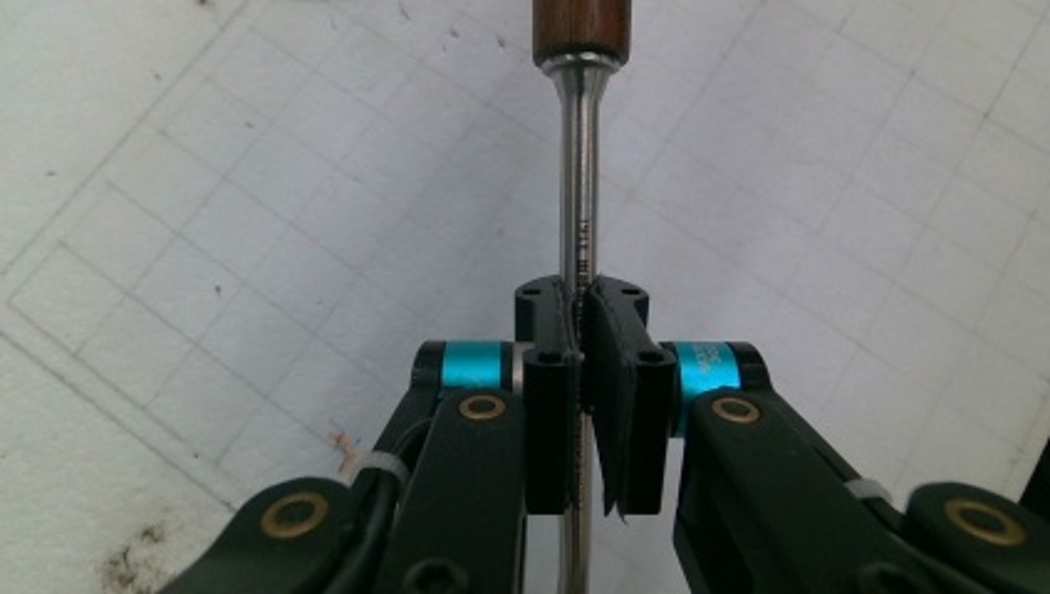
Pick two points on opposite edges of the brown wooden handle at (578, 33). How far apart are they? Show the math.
Physical size ≈ 1.5 cm
Opposite edges: (533, 33), (627, 33)
Apparent size = 627 - 533 = 94 px
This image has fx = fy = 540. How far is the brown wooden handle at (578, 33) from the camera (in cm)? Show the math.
Depth = focal length * physical size / apparent size = 540 * 1.5 / 94 = 8.6 cm
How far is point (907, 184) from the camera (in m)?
0.150
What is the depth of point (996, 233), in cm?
14.8
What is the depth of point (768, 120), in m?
0.153
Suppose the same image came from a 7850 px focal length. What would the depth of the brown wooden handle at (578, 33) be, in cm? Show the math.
Depth = focal length * physical size / apparent size = 7850 * 1.5 / 94 = 125.3 cm
